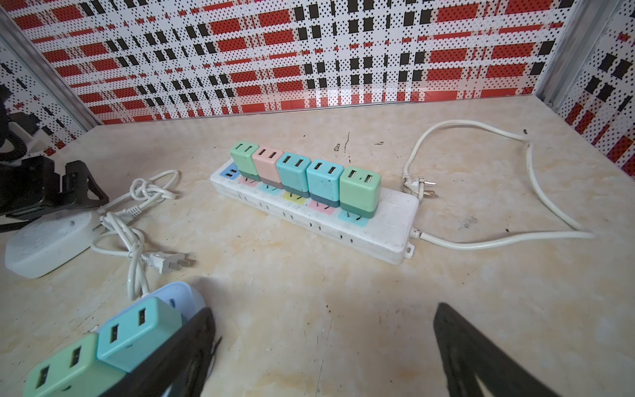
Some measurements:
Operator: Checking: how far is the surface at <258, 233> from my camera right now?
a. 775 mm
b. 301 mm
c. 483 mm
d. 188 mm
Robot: b
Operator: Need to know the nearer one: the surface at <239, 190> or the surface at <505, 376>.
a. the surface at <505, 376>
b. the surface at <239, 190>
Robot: a
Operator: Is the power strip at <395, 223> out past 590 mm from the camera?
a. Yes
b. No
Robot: b
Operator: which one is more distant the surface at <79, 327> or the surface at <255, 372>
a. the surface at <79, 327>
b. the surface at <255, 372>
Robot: a
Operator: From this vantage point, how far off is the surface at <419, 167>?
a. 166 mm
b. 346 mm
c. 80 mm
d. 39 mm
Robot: b
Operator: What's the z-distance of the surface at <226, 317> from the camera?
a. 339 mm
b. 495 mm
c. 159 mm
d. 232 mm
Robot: d
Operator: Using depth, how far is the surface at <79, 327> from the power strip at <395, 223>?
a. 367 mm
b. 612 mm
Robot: a
